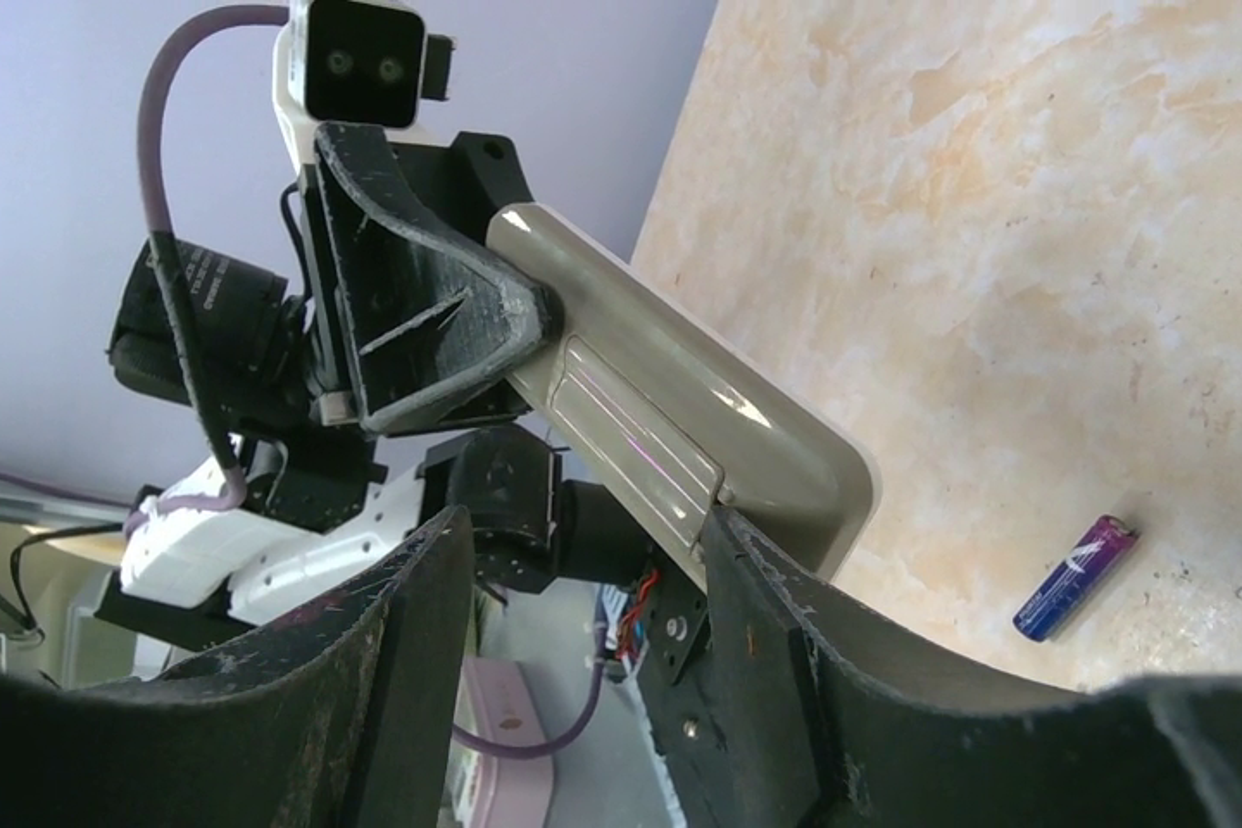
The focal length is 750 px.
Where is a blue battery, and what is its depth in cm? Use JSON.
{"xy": [1110, 539], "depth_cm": 20.4}
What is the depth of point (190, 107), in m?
0.589
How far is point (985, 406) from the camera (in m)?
0.263
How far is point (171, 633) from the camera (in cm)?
50.0
